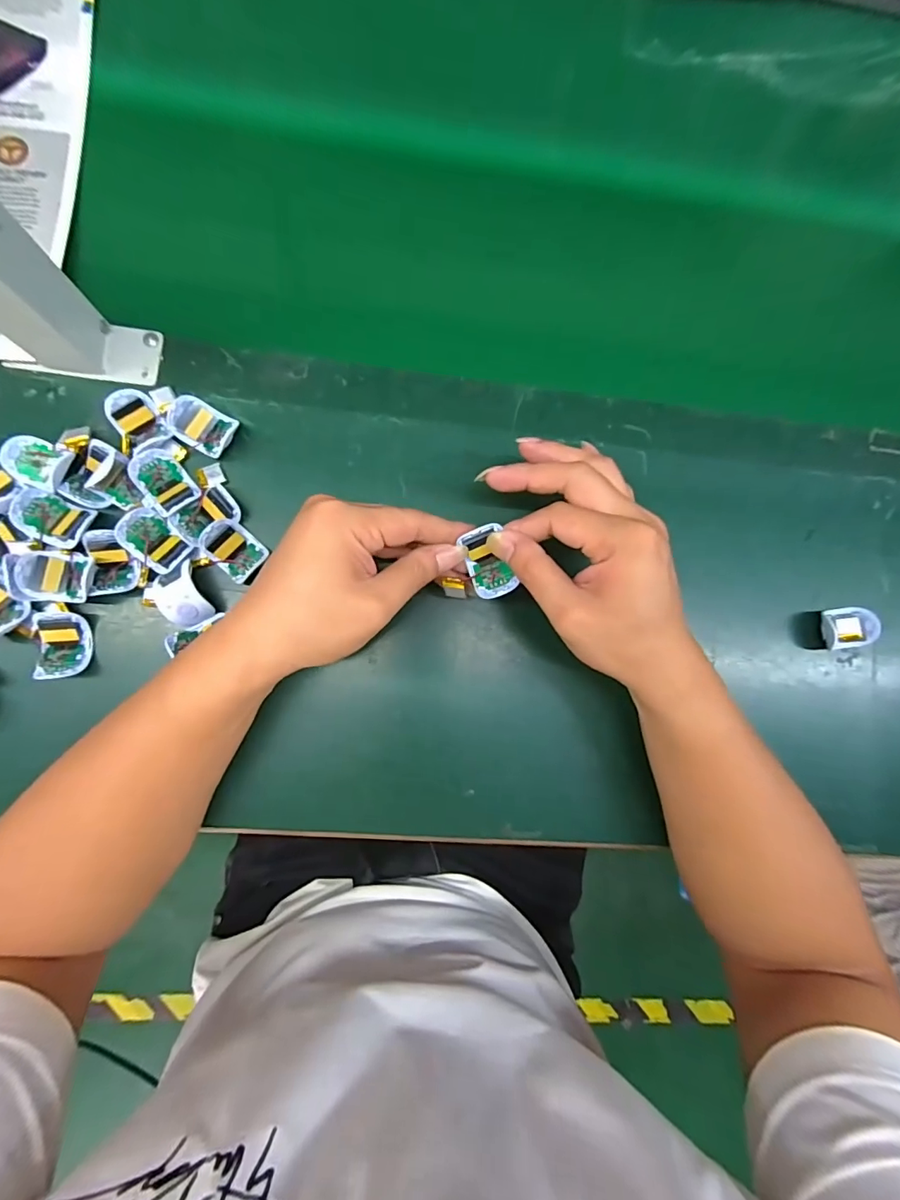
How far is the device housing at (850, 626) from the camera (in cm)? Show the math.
Endpoints: (820, 629), (881, 629)
Actual size ~ 4.7 cm
Apparent size = 881 - 820 = 61 px
Focal length ~ 490 px
Distance from the camera = focal length * actual size / apparent size = 490 * 4.7 / 61 = 37.8 cm
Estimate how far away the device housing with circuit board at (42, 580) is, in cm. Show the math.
Endpoints: (6, 573), (92, 578)
Actual size ~ 5.4 cm
Apparent size = sqrt((92 - 6)**2 + (578 - 573)**2) = 86 px
Distance from the camera = focal length * actual size / apparent size = 490 * 5.4 / 86 = 30.8 cm
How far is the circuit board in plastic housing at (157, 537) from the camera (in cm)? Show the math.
Endpoints: (124, 514), (176, 566)
Actual size ~ 4.8 cm
Apparent size = sqrt((176 - 124)**2 + (566 - 514)**2) = 74 px
Distance from the camera = focal length * actual size / apparent size = 490 * 4.8 / 74 = 31.8 cm
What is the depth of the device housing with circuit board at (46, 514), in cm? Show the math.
Endpoints: (11, 499), (85, 532)
Actual size ~ 5.2 cm
Apparent size = sqrt((85 - 11)**2 + (532 - 499)**2) = 81 px
Distance from the camera = focal length * actual size / apparent size = 490 * 5.2 / 81 = 31.5 cm
